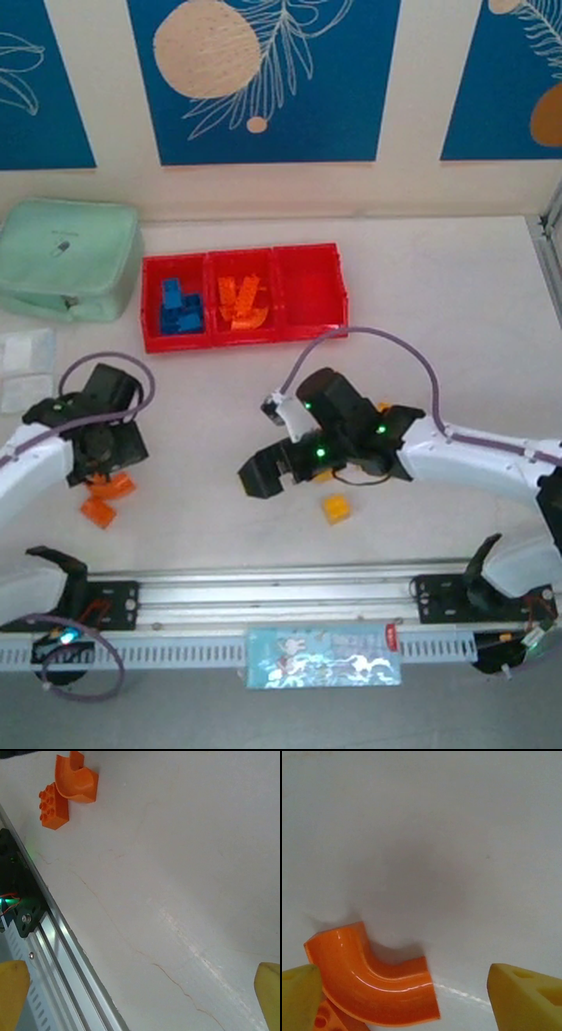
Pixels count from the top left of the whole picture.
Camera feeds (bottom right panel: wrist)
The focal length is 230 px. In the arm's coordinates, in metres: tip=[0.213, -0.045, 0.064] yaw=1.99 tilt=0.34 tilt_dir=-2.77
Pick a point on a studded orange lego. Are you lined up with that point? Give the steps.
Studded orange lego: at (324, 1020)
Spot straight below the gripper: (402, 937)
Offset right in the image ~ -0.046 m
Offset up in the image ~ -0.043 m
Image right, in the arm's axes = (cos(yaw), sin(yaw)) = (cos(1.99), sin(1.99)) = (-0.407, 0.913)
Image up, in the arm's axes = (-sin(yaw), cos(yaw)) = (-0.913, -0.407)
Move = offset right * image right + offset up * image up = -0.046 * (-0.407, 0.913) + (-0.043) * (-0.913, -0.407) = (0.058, -0.024) m
New position = tip + move = (0.213, -0.045) + (0.058, -0.024) = (0.271, -0.069) m
Length of the move = sqrt(0.058**2 + (-0.024)**2) = 0.063 m
Lined up (within 0.02 m)? 0.063 >= 0.02, so no
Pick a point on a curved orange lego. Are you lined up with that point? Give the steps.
Curved orange lego: at (371, 978)
Spot straight below the gripper: (402, 937)
Offset right in the image ~ -0.018 m
Offset up in the image ~ -0.019 m
Image right, in the arm's axes = (cos(yaw), sin(yaw)) = (cos(1.99), sin(1.99)) = (-0.407, 0.913)
Image up, in the arm's axes = (-sin(yaw), cos(yaw)) = (-0.913, -0.407)
Move = offset right * image right + offset up * image up = -0.018 * (-0.407, 0.913) + (-0.019) * (-0.913, -0.407) = (0.025, -0.009) m
New position = tip + move = (0.213, -0.045) + (0.025, -0.009) = (0.238, -0.054) m
Length of the move = sqrt(0.025**2 + (-0.009)**2) = 0.027 m
Lined up (within 0.02 m)? 0.027 >= 0.02, so no
